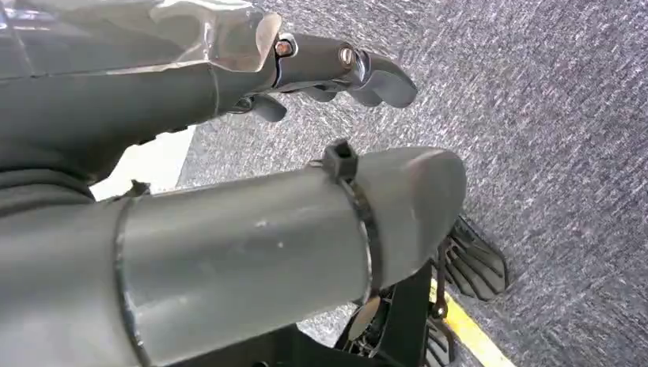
between the surface at (497, 151) and the surface at (602, 77) which is further from camera
the surface at (497, 151)
Is the surface at (599, 74) nearer to the point the photo was taken from than the surface at (476, 302)?
yes
How far off is the surface at (574, 327) from whoever took this picture? (in cm)
around 50.8 cm
Range to the surface at (483, 117)? (in cm)
around 59.2 cm
For this image, determine the depth of the surface at (396, 319). (in cm)
around 35.0 cm
